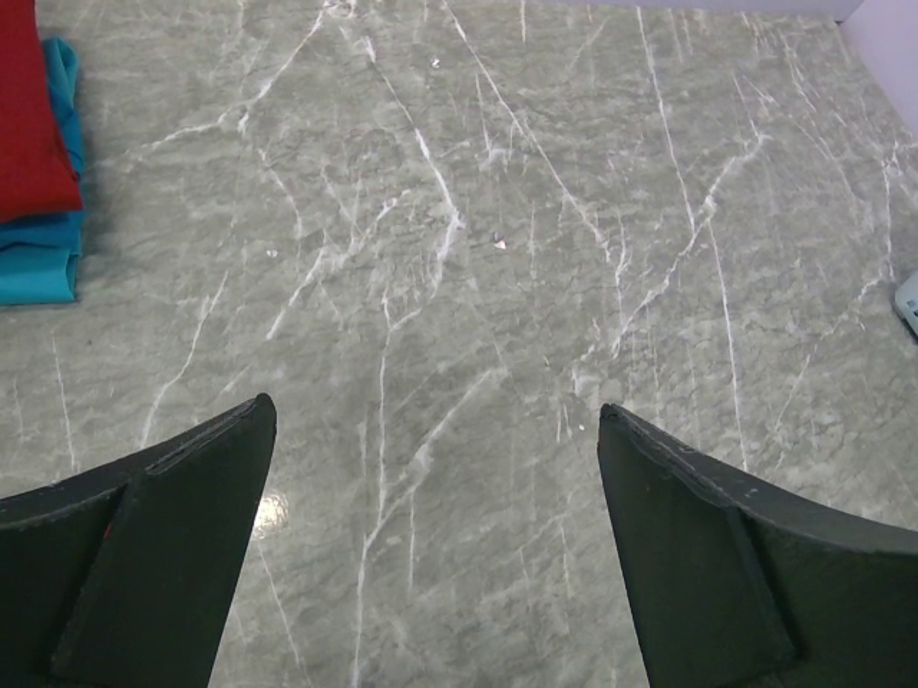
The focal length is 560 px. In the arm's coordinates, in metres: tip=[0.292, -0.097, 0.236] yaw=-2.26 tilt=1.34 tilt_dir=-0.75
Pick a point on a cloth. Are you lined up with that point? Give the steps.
Cloth: at (39, 244)
Spot straight below the gripper: (352, 528)
Offset right in the picture: about -0.204 m
Offset up in the picture: about 0.148 m
Picture right, in the arm's axes = (cos(yaw), sin(yaw)) = (cos(-2.26), sin(-2.26)) = (-0.636, -0.772)
Picture up, in the arm's axes = (-sin(yaw), cos(yaw)) = (0.772, -0.636)
Move = offset right * picture right + offset up * picture up = -0.204 * (-0.636, -0.772) + 0.148 * (0.772, -0.636) = (0.244, 0.063) m
New position = tip + move = (0.292, -0.097) + (0.244, 0.063) = (0.536, -0.034) m
Distance to move = sqrt(0.244^2 + 0.063^2) = 0.252 m
Lined up (within 0.02 m)? 0.252 >= 0.02, so no
